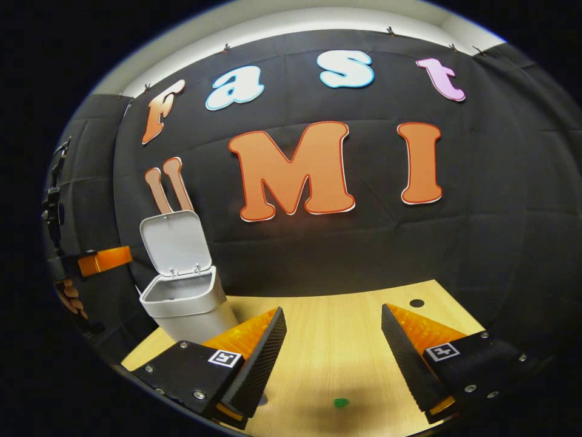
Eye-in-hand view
Is the wooden table at x=330, y=321 nearer the camera than the white desktop bin at x=188, y=306, or is it the reverse?

The white desktop bin.

I want to know how far pixel x=302, y=286 is from the camera.

69.9cm.

pixel x=487, y=218 or pixel x=425, y=352 nearer to camera

Pixel x=425, y=352.

What's the distance from my viewpoint to pixel x=221, y=154?

61.7cm.

